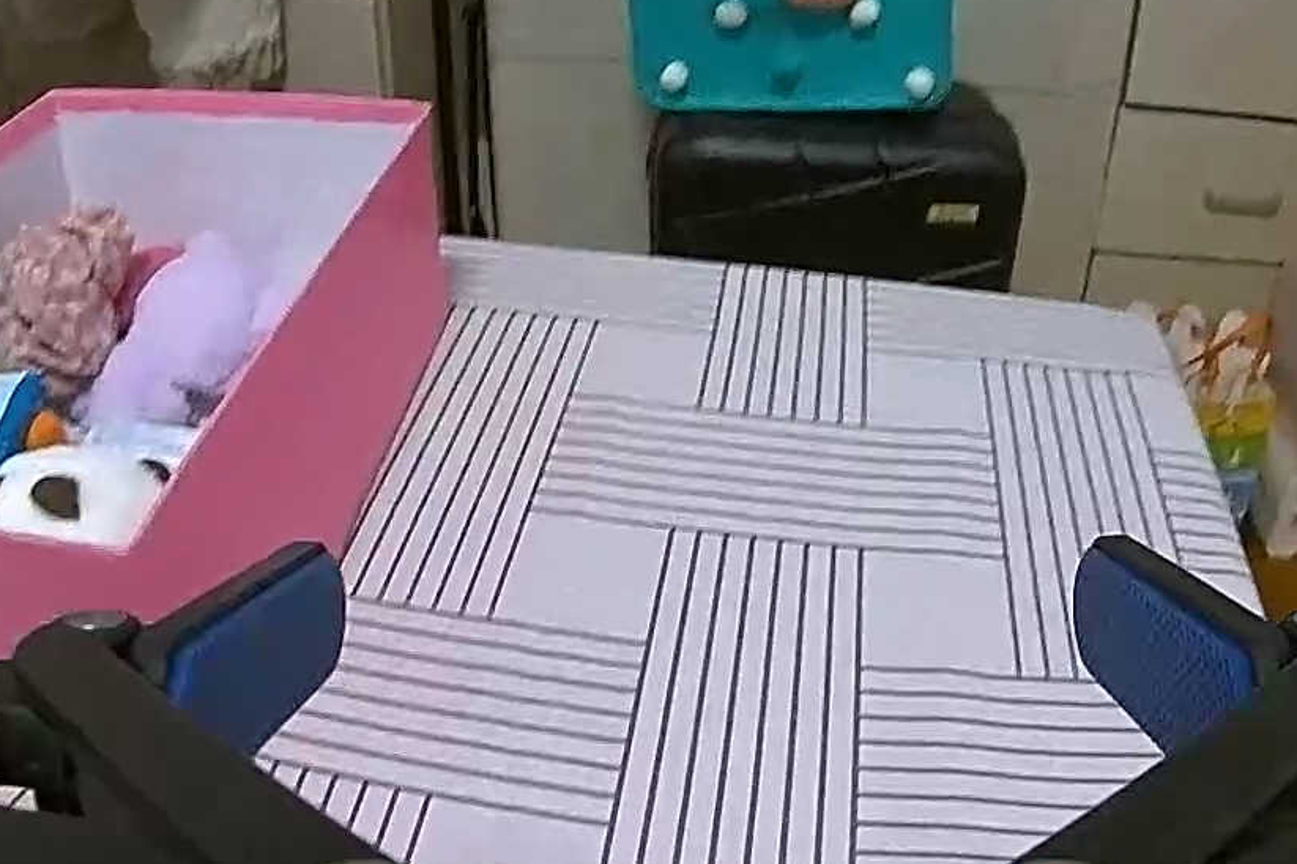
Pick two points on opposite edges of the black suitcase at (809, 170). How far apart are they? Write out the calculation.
Actual size ≈ 35.2 cm
Edges: (646, 154), (1025, 192)
Size in pixels = √((1025 − 646)² + (192 − 154)²) = 381 px
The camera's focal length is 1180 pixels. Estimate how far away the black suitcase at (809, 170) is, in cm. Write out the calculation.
Distance = focal length × actual size ÷ size in pixels = 1180 × 35.2 ÷ 381 = 109.0 cm
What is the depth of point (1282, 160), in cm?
123.3
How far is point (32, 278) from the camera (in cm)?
41.7
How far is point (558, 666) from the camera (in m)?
0.37
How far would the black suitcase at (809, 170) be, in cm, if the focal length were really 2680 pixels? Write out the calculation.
Distance = focal length × actual size ÷ size in pixels = 2680 × 35.2 ÷ 381 = 247.6 cm
